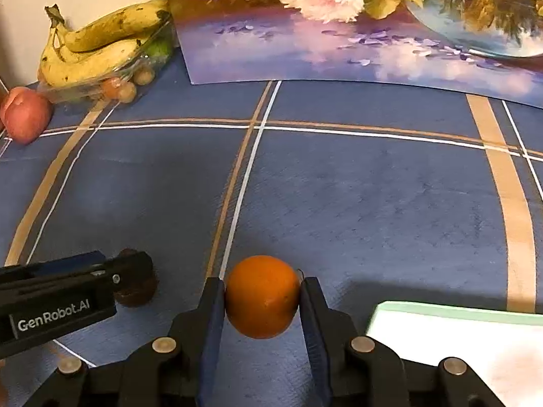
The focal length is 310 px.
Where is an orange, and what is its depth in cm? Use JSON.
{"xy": [261, 287], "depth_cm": 11.5}
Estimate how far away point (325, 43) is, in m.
0.255
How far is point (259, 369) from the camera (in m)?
0.165
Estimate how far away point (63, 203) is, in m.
0.270
